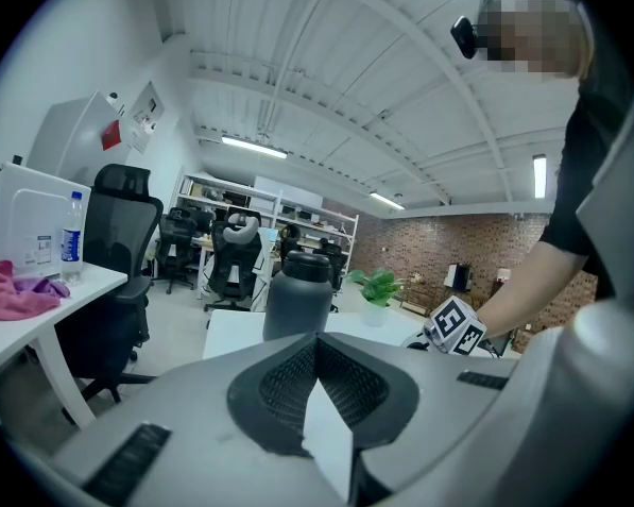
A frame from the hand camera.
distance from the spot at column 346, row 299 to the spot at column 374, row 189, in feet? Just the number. 10
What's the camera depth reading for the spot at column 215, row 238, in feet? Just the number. 4
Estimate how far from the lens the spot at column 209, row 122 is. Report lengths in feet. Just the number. 7
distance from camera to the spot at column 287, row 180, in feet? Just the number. 12
